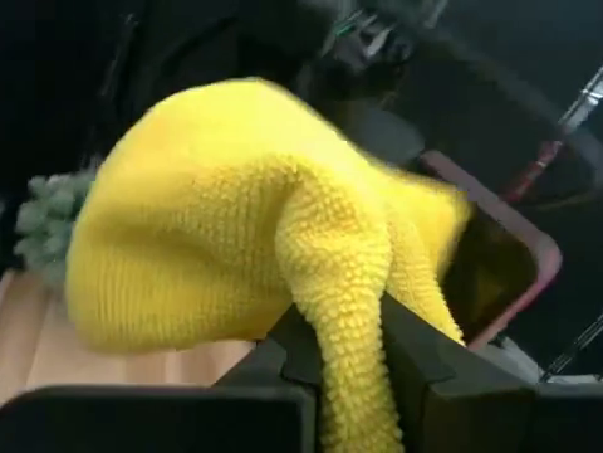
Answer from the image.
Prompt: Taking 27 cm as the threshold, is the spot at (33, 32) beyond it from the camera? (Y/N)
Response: Y

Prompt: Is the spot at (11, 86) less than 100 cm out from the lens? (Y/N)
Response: Y

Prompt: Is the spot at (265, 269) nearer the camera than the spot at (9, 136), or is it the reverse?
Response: spot at (265, 269)

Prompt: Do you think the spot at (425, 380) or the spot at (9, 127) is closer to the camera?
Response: spot at (425, 380)

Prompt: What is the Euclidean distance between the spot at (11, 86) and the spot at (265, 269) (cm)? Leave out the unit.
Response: 48.3

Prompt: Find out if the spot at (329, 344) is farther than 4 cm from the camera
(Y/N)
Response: Y

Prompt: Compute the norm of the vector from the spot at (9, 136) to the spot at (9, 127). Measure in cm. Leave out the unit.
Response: 1.1

